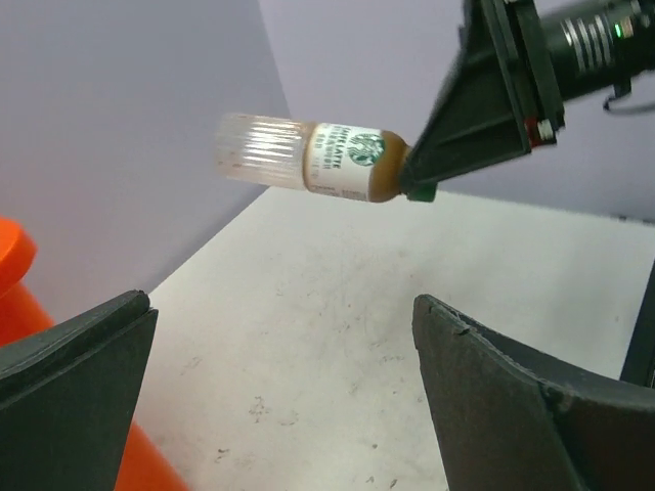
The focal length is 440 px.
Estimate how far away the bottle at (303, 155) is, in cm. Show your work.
True span ≈ 13.8 cm
Edge pixels: (216, 143), (400, 169)
Apparent span = √((400 - 216)² + (169 - 143)²) = 186 px
Distance = focal length × true span / apparent span = 440 × 13.8 / 186 = 32.6 cm
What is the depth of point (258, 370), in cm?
62.2
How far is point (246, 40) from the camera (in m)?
0.870
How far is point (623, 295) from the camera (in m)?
0.558
